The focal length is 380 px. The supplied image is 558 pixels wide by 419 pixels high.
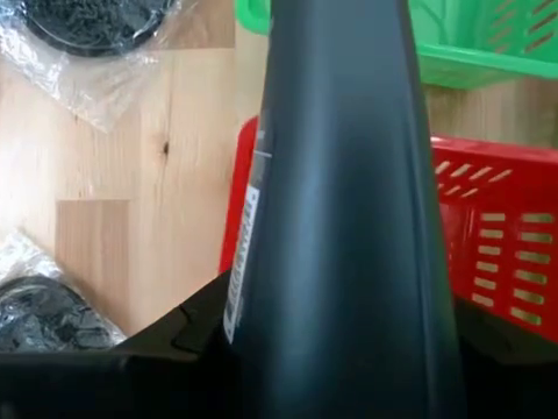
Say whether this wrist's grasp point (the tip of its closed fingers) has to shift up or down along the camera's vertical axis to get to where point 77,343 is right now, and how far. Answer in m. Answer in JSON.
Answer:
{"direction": "down", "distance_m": 0.044}

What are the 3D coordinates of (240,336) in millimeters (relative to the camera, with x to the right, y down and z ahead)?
(-7, 22, 64)

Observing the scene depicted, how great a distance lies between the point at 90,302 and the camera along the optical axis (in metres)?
0.184

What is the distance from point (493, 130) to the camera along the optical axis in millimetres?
172

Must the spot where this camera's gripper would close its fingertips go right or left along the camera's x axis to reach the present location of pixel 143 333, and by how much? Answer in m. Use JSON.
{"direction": "left", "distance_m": 0.035}

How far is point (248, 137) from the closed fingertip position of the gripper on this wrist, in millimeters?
50

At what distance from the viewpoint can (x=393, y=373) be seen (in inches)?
2.14

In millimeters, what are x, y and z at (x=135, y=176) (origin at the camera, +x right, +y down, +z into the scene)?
(-70, -16, 185)

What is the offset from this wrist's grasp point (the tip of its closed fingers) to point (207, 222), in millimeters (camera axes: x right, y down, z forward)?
(-46, -12, 73)

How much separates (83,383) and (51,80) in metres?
0.198

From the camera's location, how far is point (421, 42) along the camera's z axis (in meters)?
0.175

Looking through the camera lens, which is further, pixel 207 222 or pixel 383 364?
pixel 207 222

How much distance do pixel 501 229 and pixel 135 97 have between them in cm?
17.6

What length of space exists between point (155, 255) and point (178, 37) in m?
0.107

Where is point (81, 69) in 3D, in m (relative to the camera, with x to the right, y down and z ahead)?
(-0.098, -0.070, 0.188)

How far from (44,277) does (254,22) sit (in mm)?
154

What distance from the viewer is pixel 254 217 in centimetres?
6.4

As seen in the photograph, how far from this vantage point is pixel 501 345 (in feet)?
0.200

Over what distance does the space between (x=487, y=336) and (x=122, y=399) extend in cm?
5.8

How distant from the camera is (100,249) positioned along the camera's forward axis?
185mm

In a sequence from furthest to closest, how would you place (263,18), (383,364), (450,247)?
(450,247) → (263,18) → (383,364)

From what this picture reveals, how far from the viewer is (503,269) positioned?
14.5 cm

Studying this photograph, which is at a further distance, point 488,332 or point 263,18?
point 263,18

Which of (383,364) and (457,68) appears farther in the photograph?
(457,68)

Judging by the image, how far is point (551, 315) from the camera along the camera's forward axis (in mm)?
121

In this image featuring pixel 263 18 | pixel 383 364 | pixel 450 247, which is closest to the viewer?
pixel 383 364

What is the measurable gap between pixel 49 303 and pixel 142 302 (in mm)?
43
